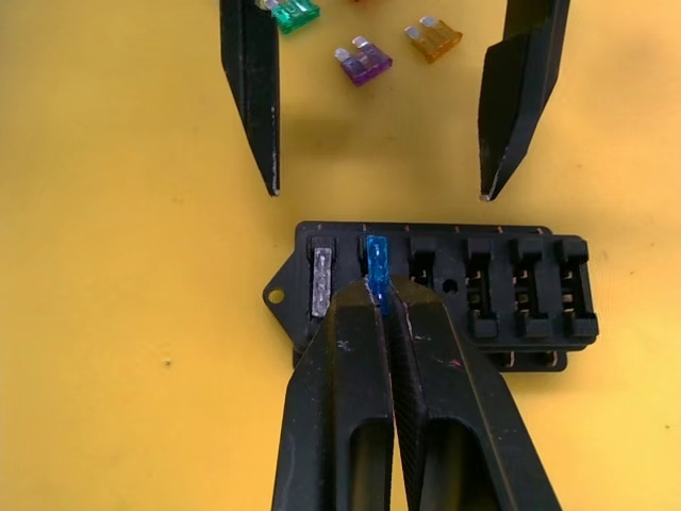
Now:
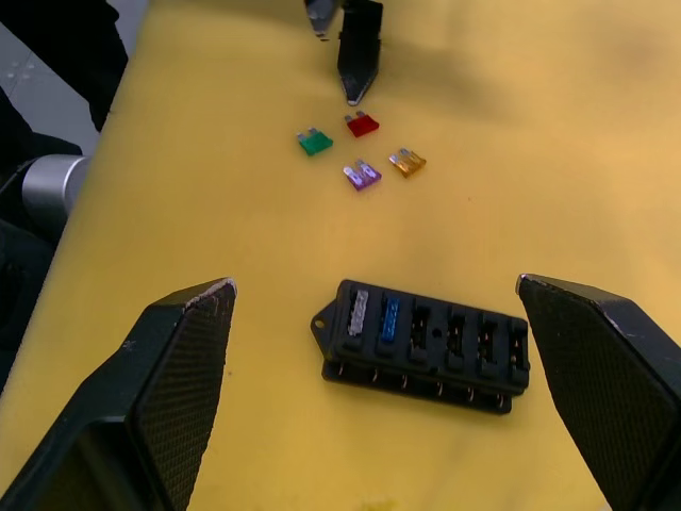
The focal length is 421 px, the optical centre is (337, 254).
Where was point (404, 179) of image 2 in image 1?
[427, 64]
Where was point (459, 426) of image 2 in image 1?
hidden
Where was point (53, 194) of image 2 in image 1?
out of view
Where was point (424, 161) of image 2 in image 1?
[458, 35]
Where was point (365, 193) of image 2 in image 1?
[367, 88]
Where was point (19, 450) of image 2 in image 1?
out of view
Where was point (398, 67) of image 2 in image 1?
out of view
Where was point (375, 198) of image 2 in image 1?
[380, 96]
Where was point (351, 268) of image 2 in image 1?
[343, 204]
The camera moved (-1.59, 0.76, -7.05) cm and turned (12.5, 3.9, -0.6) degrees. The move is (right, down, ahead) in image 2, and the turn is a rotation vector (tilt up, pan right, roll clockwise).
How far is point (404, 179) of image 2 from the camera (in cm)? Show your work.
Same point in image 1: (427, 64)
Lens distortion: small
With the camera's turn undone = (427, 64) rotated by (-12.5, -3.9, 0.6) degrees = (394, 168)
Disparity in y = 168 - 179 = -11 px
Pixels from centre = 168 - 254 = -86 px
Depth = (focal length * move down - pixels from centre * move ahead) / disparity = (421 * 0.76 - (-86) * (-7.05)) / (-11) = (319.96 - 606.3) / (-11) = -286.34 / (-11) = 26.0 cm
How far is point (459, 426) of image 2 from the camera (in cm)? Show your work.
Same point in image 1: hidden, so can't triangulate
Depth ~ 19.6 cm
